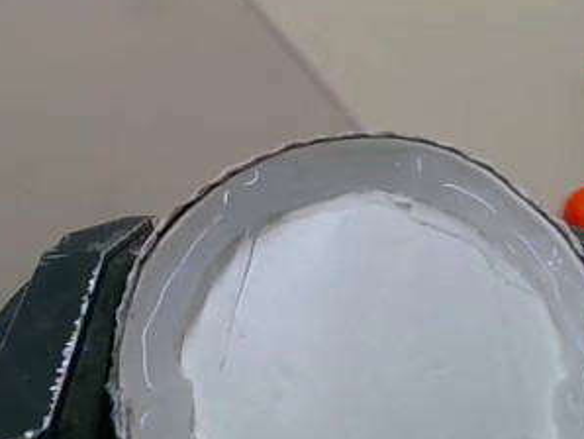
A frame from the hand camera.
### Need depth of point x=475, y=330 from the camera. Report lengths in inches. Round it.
3 inches

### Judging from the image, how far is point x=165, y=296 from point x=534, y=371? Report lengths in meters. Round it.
0.04 meters

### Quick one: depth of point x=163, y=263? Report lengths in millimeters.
76 millimeters

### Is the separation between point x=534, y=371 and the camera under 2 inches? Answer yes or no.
no

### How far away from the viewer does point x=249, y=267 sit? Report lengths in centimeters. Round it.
8 centimeters

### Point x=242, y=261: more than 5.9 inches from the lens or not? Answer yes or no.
no

